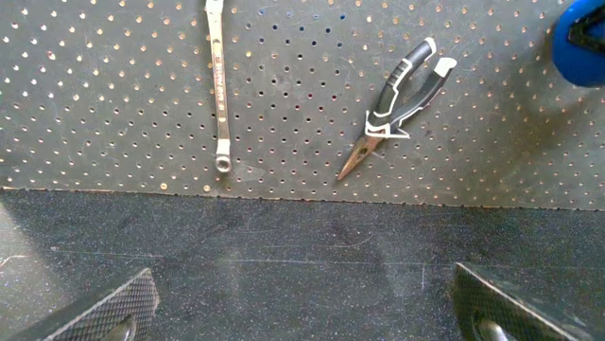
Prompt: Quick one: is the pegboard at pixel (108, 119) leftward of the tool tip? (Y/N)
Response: Y

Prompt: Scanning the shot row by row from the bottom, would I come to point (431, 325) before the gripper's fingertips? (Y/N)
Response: Y

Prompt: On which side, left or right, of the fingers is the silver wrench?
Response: Left

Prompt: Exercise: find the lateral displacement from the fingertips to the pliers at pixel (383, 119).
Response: 8.5 centimetres right

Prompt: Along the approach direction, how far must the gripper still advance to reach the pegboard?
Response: 25.0 centimetres

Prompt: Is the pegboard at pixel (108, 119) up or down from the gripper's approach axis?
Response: Down

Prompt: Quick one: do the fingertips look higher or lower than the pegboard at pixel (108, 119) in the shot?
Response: Lower

